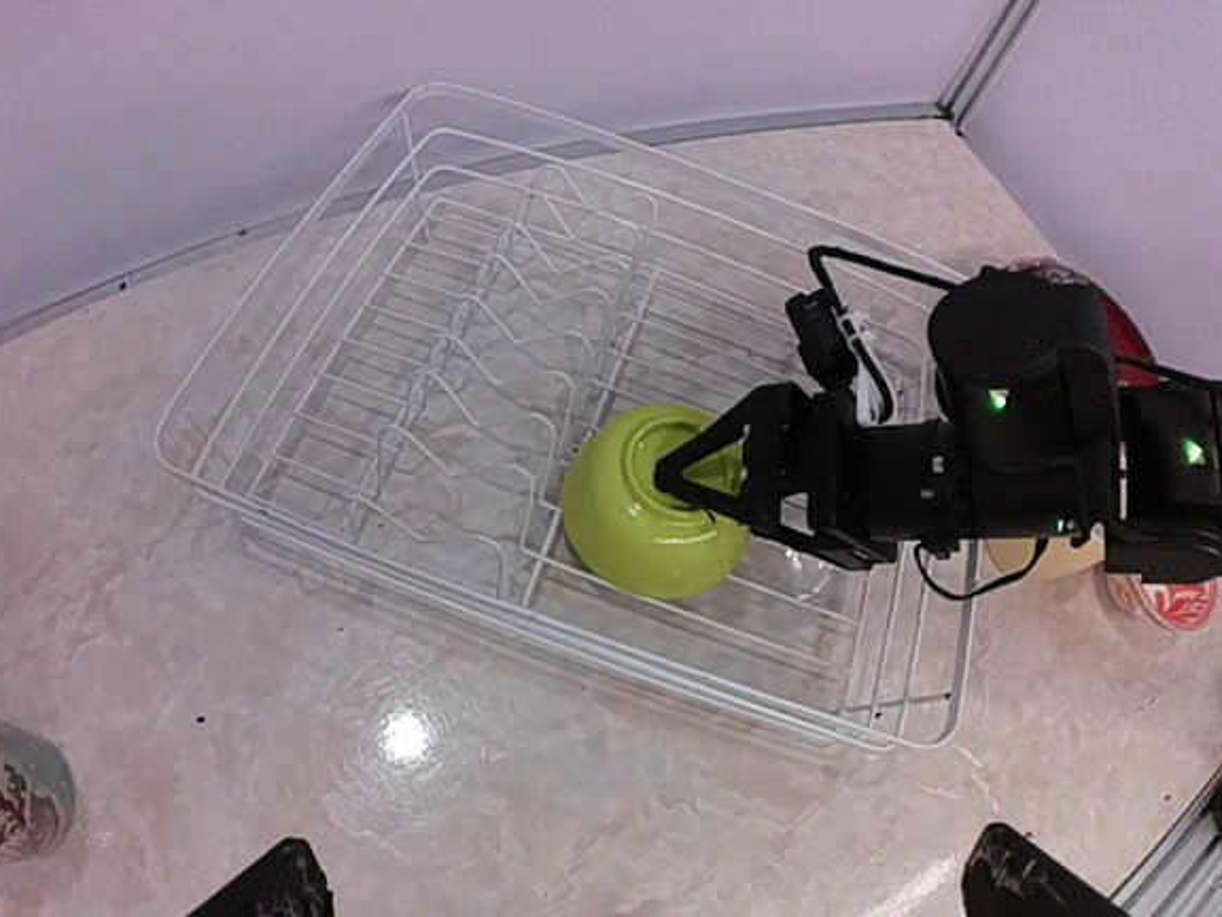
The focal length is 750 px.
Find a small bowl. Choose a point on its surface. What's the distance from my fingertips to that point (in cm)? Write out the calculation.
Where the fingertips would meet: at (643, 882), depth ≈ 9.4 cm
Small bowl: at (667, 550), depth ≈ 38.1 cm
Forward = object depth − fingertip depth = 38.1 − 9.4 = 28.7 cm
Right of the fingertips ≈ 1.5 cm
Down from the fingertips ≈ -3.1 cm
Straight-line distance = √(forward² + right² + down²) = √(28.7² + 1.5² + (-3.1)²) = 28.9 cm
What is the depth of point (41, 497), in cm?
38.1
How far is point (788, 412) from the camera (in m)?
0.33
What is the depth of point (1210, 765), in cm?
47.0
